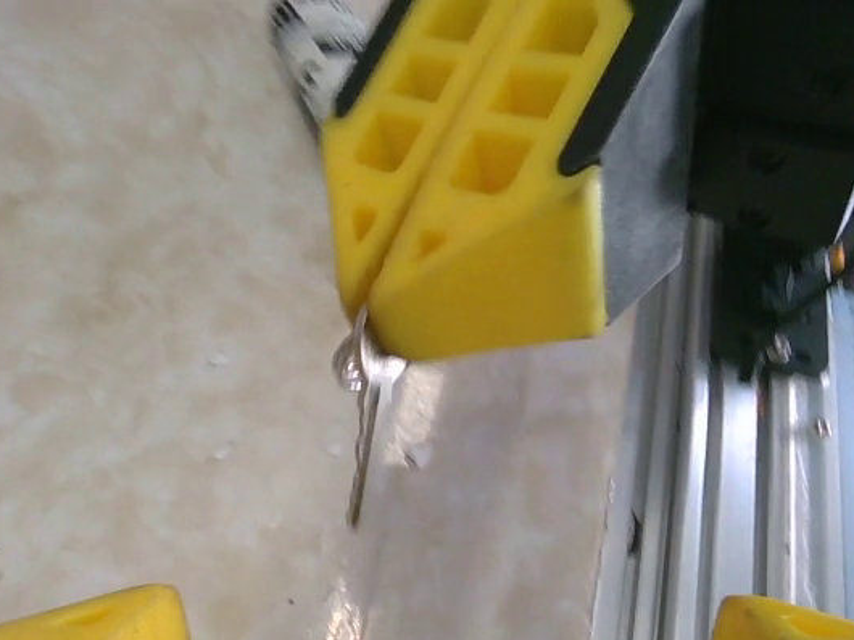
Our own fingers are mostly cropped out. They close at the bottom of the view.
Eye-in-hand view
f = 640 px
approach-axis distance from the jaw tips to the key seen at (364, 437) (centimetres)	20.7
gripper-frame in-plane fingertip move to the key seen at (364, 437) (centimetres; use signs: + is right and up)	(-4.3, -8.8)
